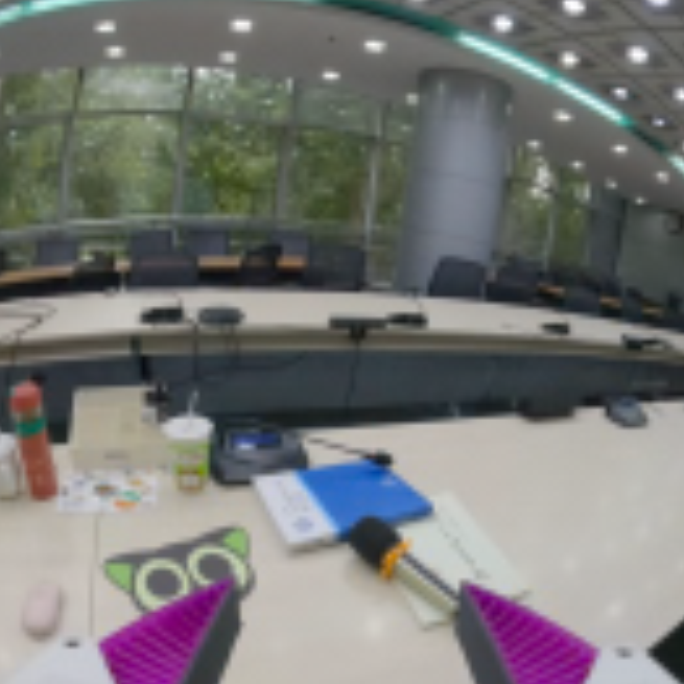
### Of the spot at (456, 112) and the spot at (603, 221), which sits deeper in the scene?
The spot at (603, 221).

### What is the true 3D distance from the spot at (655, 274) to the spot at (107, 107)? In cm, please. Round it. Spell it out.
One thousand twenty-five centimetres.

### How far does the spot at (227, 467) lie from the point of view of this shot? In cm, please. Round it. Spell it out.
Eighty-six centimetres.

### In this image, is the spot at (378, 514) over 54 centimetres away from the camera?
Yes.

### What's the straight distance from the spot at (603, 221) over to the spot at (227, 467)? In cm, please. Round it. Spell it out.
Nine hundred seventy-five centimetres.

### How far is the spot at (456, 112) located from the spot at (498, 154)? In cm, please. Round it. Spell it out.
Sixty centimetres.

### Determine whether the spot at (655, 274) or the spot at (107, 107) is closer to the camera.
The spot at (107, 107).

